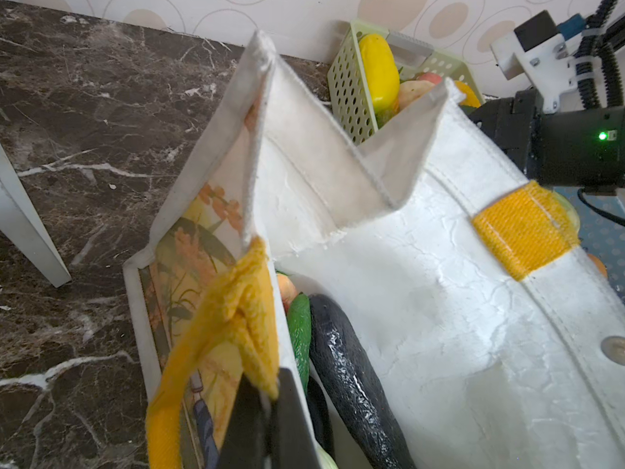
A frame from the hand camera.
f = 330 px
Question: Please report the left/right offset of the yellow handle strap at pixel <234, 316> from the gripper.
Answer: 0.6 centimetres to the left.

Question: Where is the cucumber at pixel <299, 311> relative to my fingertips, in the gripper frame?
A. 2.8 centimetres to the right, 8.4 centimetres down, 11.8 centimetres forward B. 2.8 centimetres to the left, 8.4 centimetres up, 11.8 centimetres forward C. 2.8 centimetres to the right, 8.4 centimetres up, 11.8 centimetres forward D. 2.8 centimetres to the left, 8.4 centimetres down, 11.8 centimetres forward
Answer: A. 2.8 centimetres to the right, 8.4 centimetres down, 11.8 centimetres forward

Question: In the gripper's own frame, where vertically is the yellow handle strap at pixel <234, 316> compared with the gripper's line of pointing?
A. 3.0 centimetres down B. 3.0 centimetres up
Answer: B. 3.0 centimetres up

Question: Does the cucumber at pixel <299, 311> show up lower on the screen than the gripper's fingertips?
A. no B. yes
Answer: A. no

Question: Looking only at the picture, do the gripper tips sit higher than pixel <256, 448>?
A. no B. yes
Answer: B. yes

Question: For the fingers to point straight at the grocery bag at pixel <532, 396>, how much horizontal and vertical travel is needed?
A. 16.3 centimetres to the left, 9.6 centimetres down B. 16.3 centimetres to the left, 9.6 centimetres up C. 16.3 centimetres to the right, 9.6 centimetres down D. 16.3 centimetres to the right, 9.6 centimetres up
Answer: C. 16.3 centimetres to the right, 9.6 centimetres down

